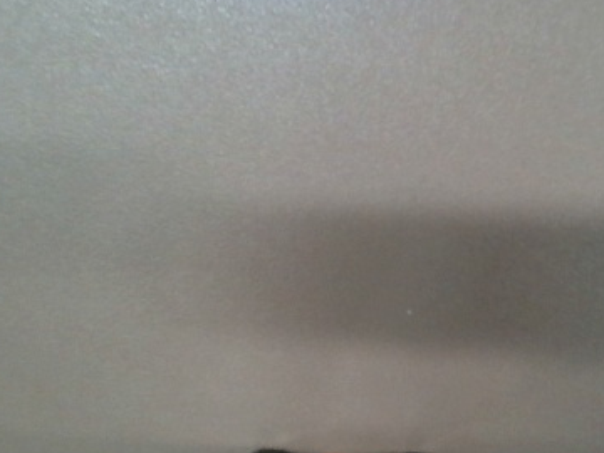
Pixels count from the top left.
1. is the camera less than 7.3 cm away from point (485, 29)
No.
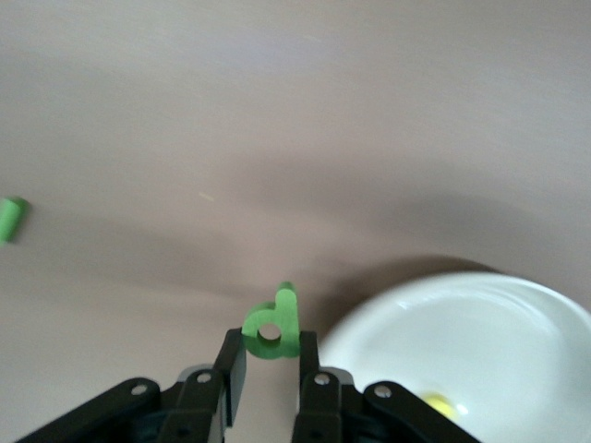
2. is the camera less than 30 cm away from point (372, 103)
Yes.
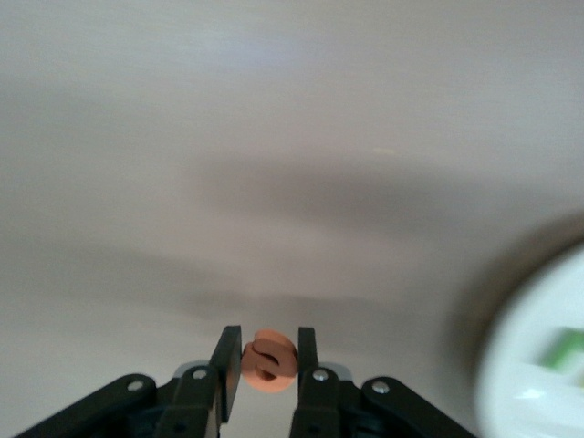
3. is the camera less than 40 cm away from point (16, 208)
Yes.
